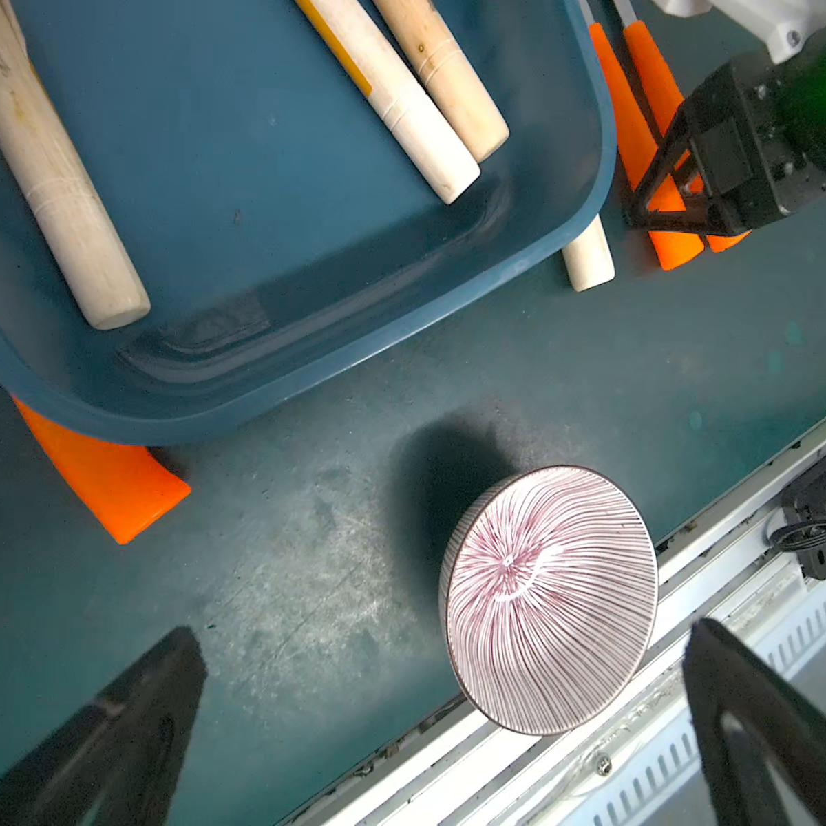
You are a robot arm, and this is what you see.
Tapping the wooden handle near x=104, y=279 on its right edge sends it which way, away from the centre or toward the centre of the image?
Away from the centre

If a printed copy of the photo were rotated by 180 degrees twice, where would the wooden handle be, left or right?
Left

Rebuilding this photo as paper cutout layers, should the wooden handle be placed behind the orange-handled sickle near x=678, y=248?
No

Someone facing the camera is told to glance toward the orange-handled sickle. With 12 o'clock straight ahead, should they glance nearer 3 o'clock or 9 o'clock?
9 o'clock

